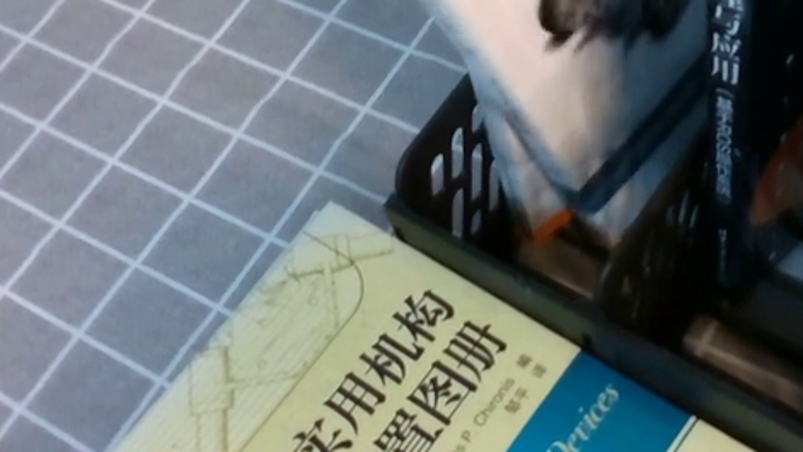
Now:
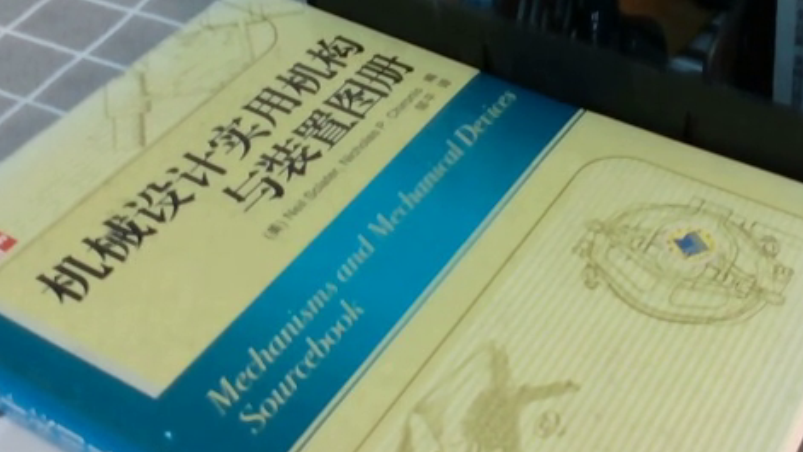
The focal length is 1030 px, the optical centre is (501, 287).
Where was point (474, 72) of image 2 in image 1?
[574, 352]
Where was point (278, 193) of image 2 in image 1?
out of view
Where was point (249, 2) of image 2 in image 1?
[336, 235]
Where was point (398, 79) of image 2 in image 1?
[488, 362]
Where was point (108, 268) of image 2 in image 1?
out of view
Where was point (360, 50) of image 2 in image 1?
[450, 314]
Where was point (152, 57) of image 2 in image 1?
[236, 322]
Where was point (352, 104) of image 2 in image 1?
[437, 402]
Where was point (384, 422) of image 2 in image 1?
out of view
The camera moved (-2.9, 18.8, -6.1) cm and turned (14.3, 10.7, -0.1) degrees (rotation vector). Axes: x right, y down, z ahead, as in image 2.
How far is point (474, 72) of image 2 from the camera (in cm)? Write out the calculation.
In image 1: (574, 352)
Lens distortion: small
Without the rotation = (574, 352) rotated by (-14.3, -10.7, 0.1) degrees = (378, 622)
Disparity in y = 622 - 72 = 550 px
Pixels from centre = 622 - 287 = 335 px
Depth = (focal length * move down - pixels from centre * move ahead) / disparity = (1030 * 18.8 - 335 * (-6.1)) / 550 = (19364 - (-2043.5)) / 550 = 21407.5 / 550 = 38.9 cm
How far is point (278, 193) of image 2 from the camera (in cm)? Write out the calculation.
In image 1: out of view, so can't triangulate
Estimated depth: about 34.6 cm
